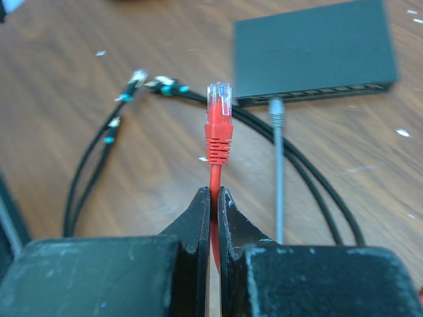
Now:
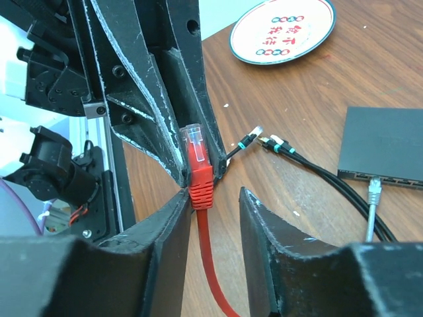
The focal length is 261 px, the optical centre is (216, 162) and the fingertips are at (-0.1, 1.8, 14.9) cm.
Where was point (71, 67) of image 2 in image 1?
out of view
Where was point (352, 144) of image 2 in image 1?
[245, 65]
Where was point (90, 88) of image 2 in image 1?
out of view
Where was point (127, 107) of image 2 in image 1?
out of view
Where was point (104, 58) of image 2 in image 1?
out of view
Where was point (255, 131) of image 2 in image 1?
[137, 77]
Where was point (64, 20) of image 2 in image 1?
out of view
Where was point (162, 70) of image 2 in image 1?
out of view
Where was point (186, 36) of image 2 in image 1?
out of view
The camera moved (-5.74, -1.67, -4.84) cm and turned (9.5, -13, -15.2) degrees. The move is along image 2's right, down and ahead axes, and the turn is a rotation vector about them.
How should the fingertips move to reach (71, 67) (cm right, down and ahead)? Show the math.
Same point in image 1: out of view, so can't triangulate
Depth by eye ≈ 22.0 cm
Right of the camera ≈ -12.5 cm
Down from the camera ≈ -8.2 cm
Offset = (right, down, depth) - fingertips = (-12.5, -8.2, 22.0) - (-0.1, 1.8, 14.9) = (-12.4, -10.0, 7.1) cm
Would closing now pinch that exact spot? no
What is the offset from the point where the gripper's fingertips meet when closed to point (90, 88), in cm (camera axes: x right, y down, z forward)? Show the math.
Same point in image 1: out of view, so can't triangulate
Depth by eye ≈ 16.2 cm
Right of the camera = (x - centre x) * depth / focal length = (90 - 216) * 16.2 / 261 = -7.8 cm
Down from the camera = (y - centre y) * depth / focal length = (88 - 162) * 16.2 / 261 = -4.6 cm
Offset = (right, down, depth) - fingertips = (-7.8, -4.6, 16.2) - (-0.1, 1.8, 14.9) = (-7.7, -6.4, 1.3) cm
Would closing now pinch that exact spot? no
